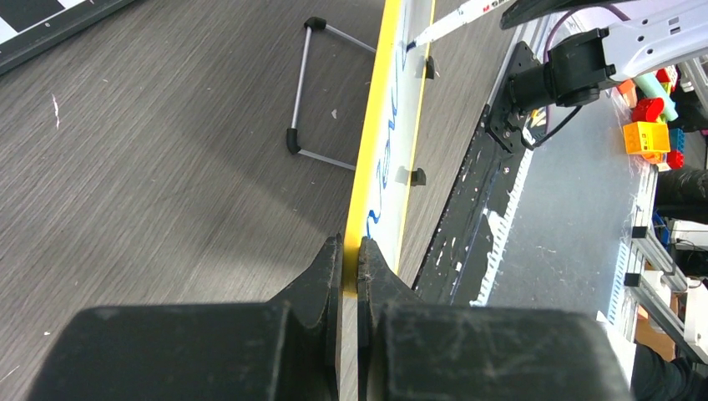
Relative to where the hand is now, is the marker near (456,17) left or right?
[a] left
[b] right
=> [b]
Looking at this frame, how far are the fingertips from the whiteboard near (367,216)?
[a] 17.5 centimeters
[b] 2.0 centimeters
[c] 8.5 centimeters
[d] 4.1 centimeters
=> [b]
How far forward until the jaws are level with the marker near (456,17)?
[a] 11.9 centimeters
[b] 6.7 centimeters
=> [a]
